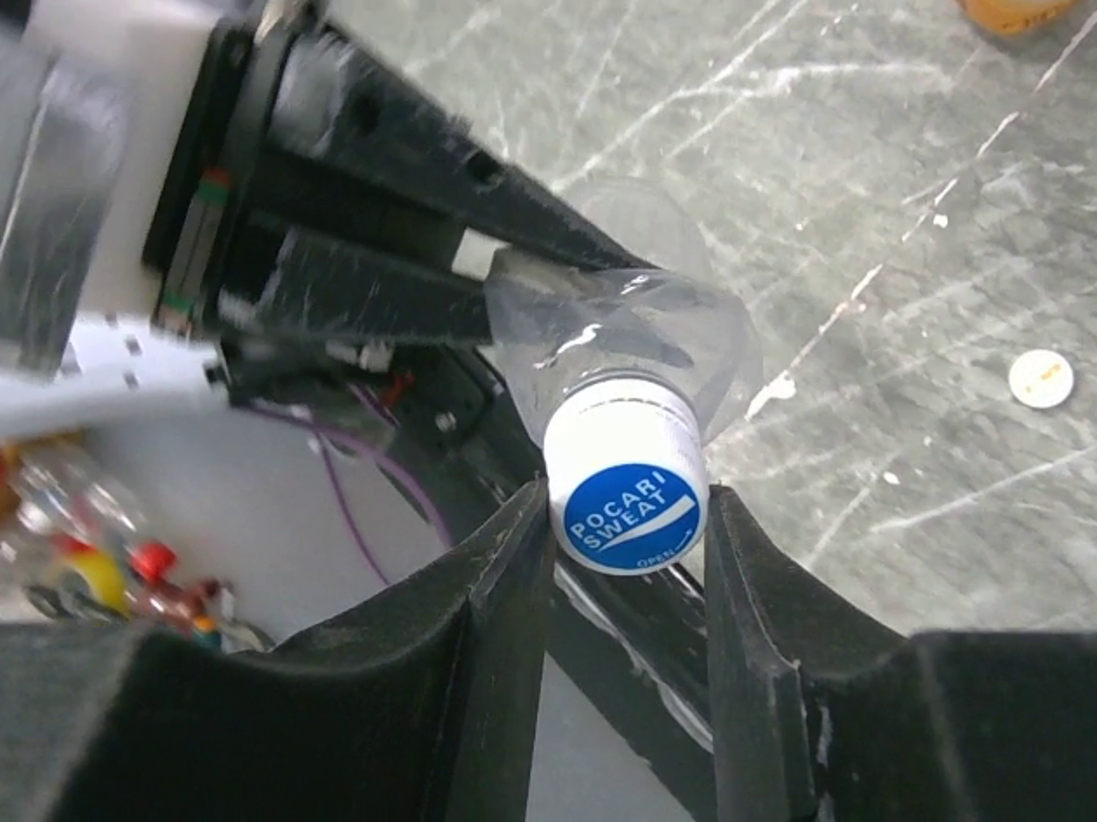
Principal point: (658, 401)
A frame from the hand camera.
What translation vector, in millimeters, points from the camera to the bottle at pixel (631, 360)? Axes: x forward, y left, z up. (154, 5, 8)
